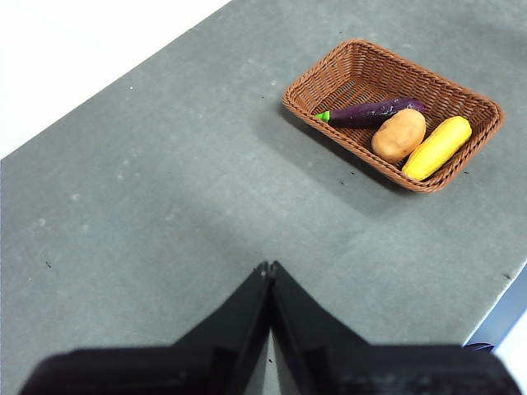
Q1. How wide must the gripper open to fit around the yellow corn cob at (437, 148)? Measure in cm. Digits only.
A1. 4.2

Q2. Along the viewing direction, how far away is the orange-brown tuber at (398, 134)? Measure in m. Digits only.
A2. 0.544

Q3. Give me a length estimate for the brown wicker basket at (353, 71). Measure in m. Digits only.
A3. 0.293

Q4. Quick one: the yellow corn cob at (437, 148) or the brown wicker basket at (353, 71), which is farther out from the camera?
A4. brown wicker basket

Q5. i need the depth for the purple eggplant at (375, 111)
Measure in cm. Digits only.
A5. 58.9

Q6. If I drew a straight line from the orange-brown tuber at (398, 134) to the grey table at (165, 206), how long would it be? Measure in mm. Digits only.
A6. 381

